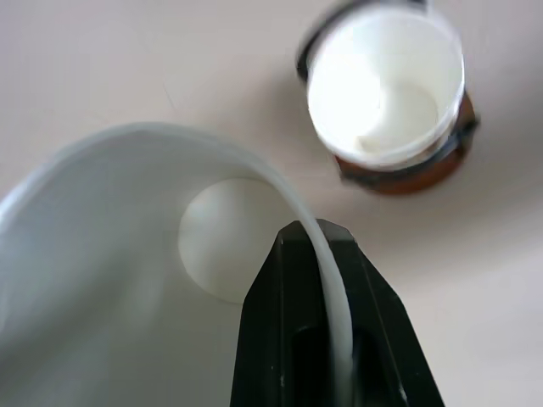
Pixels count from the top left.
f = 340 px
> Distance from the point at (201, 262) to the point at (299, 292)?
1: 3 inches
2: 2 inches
1
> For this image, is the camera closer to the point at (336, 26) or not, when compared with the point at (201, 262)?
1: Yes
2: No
2
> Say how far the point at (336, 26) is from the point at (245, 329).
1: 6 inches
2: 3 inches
1
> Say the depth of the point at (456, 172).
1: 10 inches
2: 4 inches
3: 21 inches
1
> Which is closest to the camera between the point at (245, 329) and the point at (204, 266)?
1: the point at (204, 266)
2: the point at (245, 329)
2
